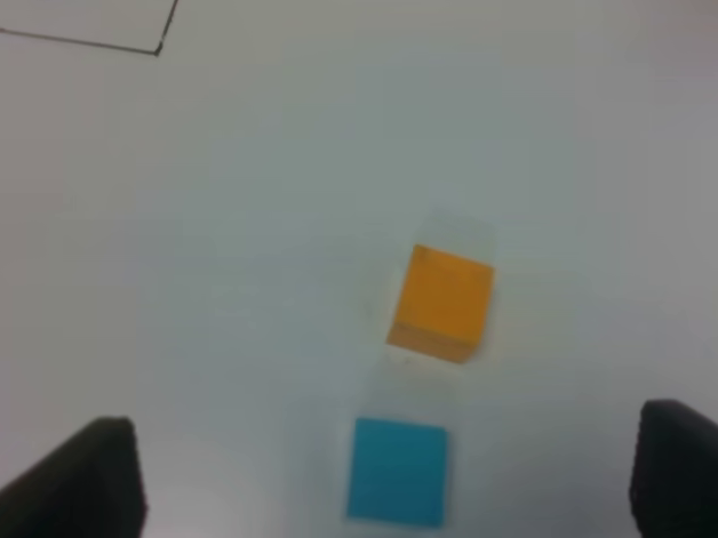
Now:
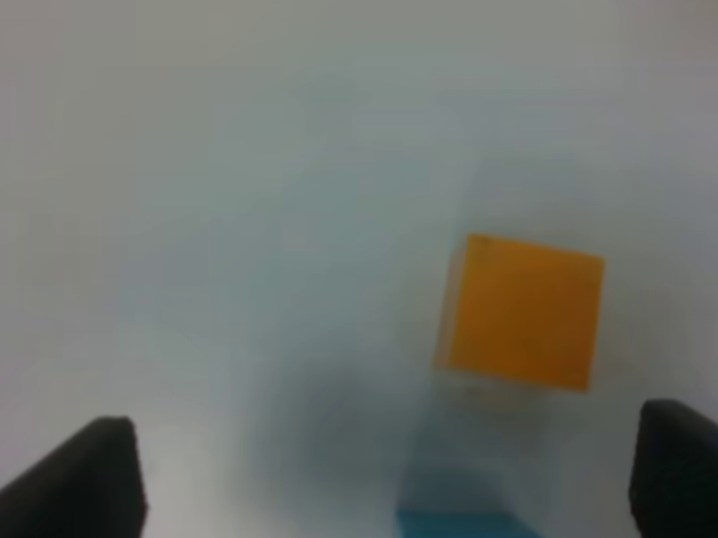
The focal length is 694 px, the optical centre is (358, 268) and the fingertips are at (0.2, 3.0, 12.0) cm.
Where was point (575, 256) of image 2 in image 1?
[477, 264]
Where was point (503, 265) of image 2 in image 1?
[433, 264]
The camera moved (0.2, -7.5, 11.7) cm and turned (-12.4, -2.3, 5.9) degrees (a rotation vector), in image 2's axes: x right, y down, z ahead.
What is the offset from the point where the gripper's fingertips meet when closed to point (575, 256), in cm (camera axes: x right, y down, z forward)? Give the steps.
Match in image 1: (477, 264)
Lens distortion: small
Corrected for the turn = (477, 264) rotated by (12.4, 2.3, -5.9) degrees = (501, 97)
Disparity in y = 97 − 256 = -159 px
Pixels from centre = 97 − 268 = -171 px
Depth = (focal length × move down − pixels from centre × move ahead) ÷ disparity = (694 × (-7.5) − (-171) × 11.7) ÷ (-159) = (-5205 − (-2000.7)) ÷ (-159) = -3204.3 ÷ (-159) = 20.2 cm
Right of the camera = (x − centre x) × depth ÷ focal length = (575 − 358) × 20.2 ÷ 694 = 6.3 cm
Down from the camera = (y − centre y) × depth ÷ focal length = (256 − 268) × 20.2 ÷ 694 = -0.3 cm
From the fingertips = (right, down, depth) − fingertips = (6.3, -0.3, 20.2) − (0.2, 3.0, 12.0) = (6.1, -3.3, 8.2) cm
Is that point where the fingertips would close? no
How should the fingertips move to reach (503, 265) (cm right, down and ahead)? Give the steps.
Match in image 1: (433, 264)
Lens distortion: small
Corrected for the turn = (433, 264) rotated by (12.4, 2.3, -5.9) degrees = (455, 102)
Disparity in y = 102 − 265 = -163 px
Pixels from centre = 102 − 268 = -166 px
Depth = (focal length × move down − pixels from centre × move ahead) ÷ disparity = (694 × (-7.5) − (-166) × 11.7) ÷ (-163) = (-5205 − (-1942.2)) ÷ (-163) = -3262.8 ÷ (-163) = 20.0 cm
Right of the camera = (x − centre x) × depth ÷ focal length = (503 − 358) × 20.0 ÷ 694 = 4.2 cm
Down from the camera = (y − centre y) × depth ÷ focal length = (265 − 268) × 20.0 ÷ 694 = -0.1 cm
From the fingertips = (right, down, depth) − fingertips = (4.2, -0.1, 20.0) − (0.2, 3.0, 12.0) = (4.0, -3.1, 8.0) cm
Is that point where the fingertips would close? no
